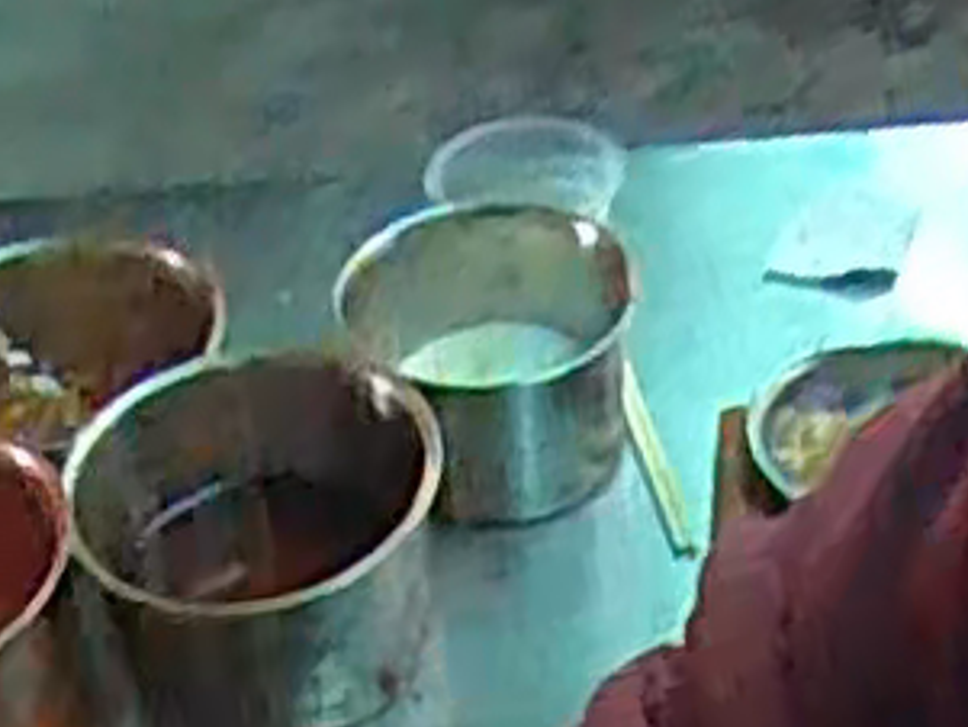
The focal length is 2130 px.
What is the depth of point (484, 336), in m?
0.952
